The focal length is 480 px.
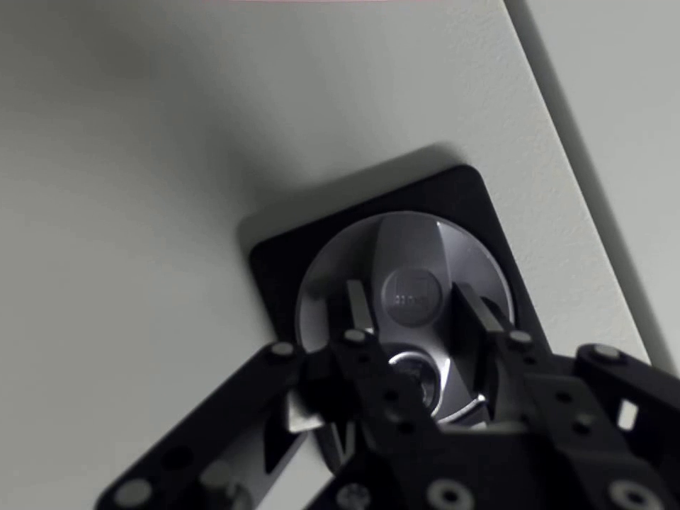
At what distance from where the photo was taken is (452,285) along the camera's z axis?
0.166 m

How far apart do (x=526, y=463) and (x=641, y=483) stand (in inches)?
0.66

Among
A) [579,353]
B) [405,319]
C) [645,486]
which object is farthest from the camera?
[405,319]

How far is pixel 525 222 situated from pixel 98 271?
15.2 cm

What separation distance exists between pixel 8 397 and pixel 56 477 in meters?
0.033

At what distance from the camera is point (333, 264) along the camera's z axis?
16.9cm

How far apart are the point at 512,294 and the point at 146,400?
133 millimetres

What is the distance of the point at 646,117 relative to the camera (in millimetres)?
180

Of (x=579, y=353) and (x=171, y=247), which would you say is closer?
(x=579, y=353)

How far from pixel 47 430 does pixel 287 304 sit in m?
0.095

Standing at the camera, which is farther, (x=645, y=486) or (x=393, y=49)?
(x=393, y=49)

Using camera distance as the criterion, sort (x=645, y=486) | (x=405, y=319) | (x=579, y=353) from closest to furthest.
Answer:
(x=645, y=486) < (x=579, y=353) < (x=405, y=319)

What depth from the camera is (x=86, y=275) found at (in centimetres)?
16.6

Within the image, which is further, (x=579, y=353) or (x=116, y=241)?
(x=116, y=241)

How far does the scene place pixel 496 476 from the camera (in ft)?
0.269

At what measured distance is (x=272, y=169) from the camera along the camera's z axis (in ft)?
0.561

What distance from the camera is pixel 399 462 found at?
0.252 feet

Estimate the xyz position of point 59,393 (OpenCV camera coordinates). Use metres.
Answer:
(-0.099, 0.049, 0.165)

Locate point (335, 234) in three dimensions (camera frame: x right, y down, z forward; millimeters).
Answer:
(-2, -7, 168)

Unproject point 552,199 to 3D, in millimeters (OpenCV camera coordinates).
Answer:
(76, -20, 177)

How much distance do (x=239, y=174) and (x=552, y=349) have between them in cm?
12.7

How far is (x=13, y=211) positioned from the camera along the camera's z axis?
0.164 m

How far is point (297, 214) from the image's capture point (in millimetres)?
172
